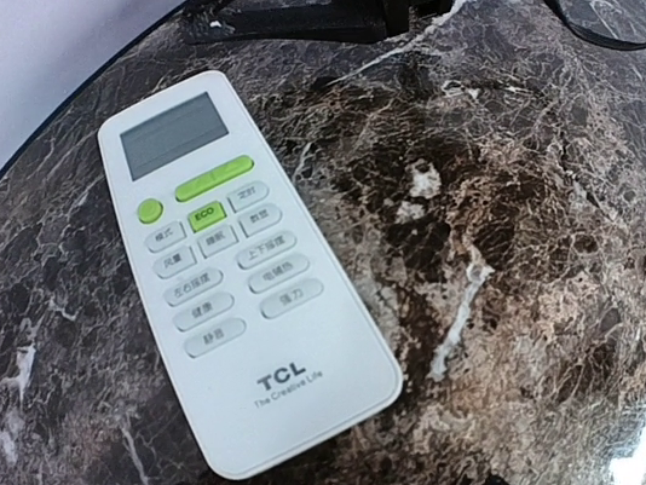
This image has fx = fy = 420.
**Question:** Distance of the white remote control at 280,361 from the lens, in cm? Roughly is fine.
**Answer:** 10 cm.

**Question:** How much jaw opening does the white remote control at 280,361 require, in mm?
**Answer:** 54 mm.

